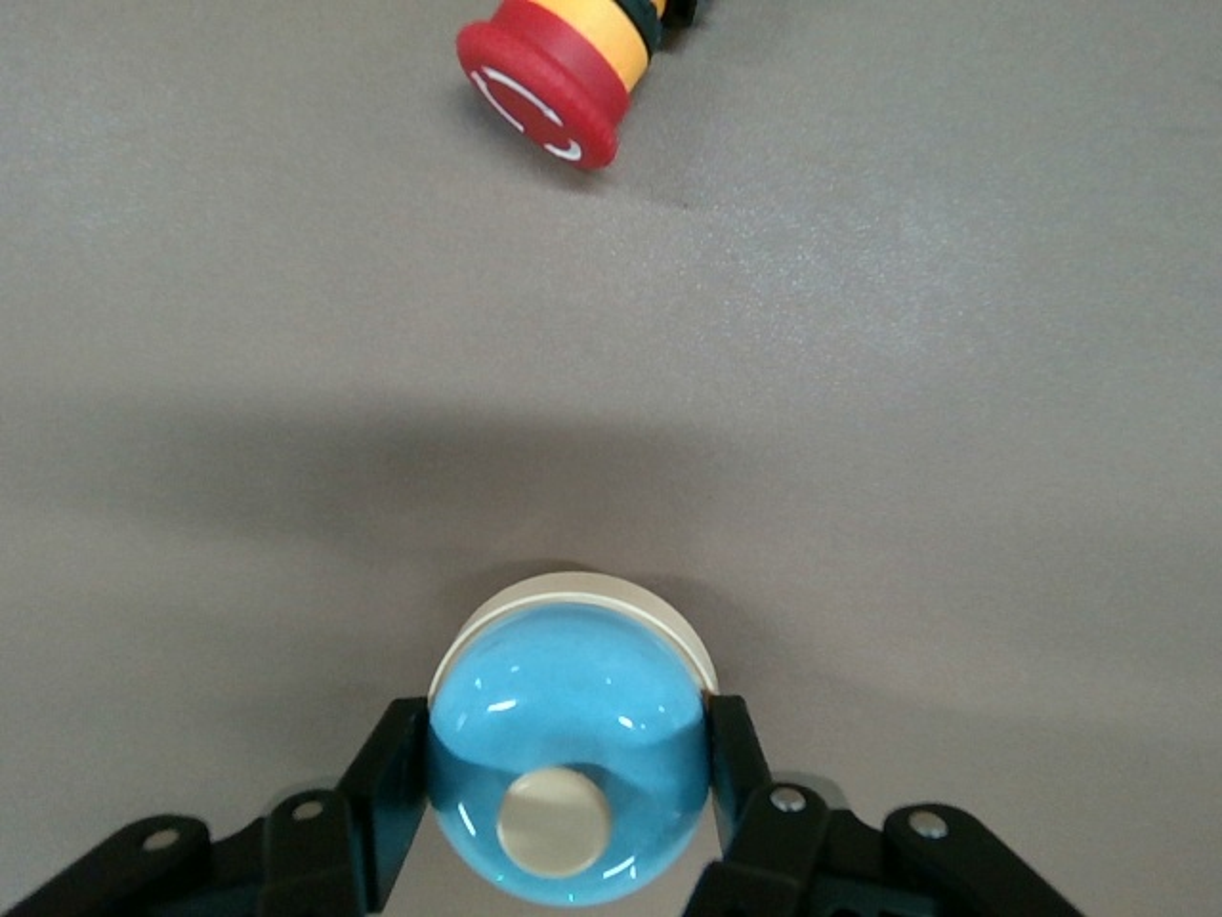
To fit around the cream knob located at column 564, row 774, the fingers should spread 0.8 inches.
